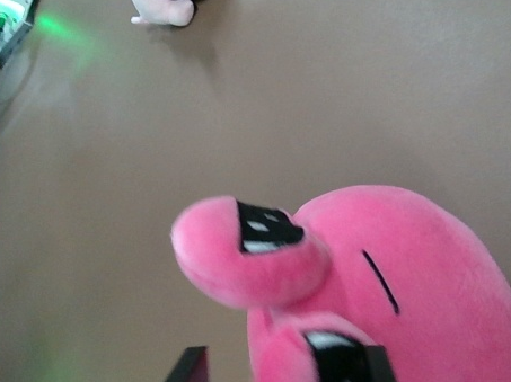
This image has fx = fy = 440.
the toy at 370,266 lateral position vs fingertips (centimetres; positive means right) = 3.8
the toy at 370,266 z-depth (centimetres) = 20.4
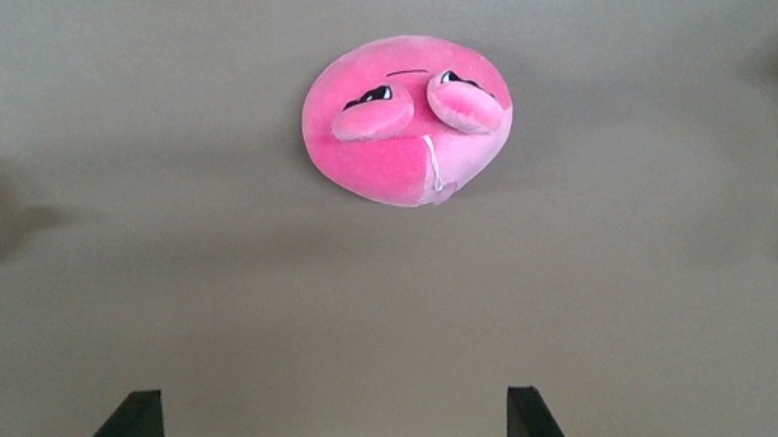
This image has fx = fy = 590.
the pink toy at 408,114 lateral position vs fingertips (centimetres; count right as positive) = 3.8
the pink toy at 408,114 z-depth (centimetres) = 41.8
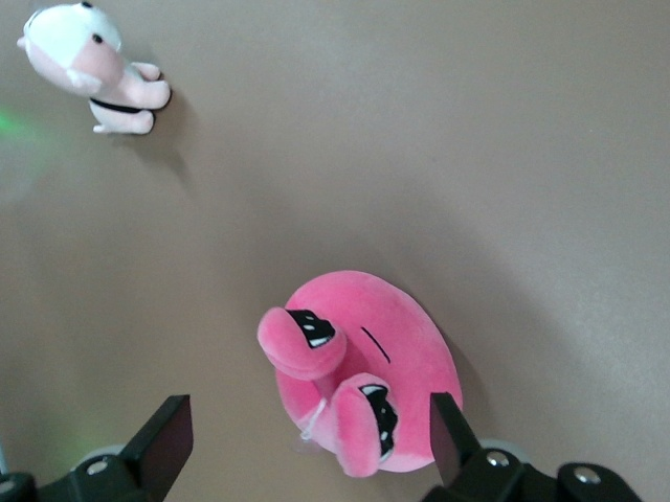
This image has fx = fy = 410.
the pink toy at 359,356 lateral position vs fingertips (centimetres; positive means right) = 2.8
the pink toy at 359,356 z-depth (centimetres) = 29.0
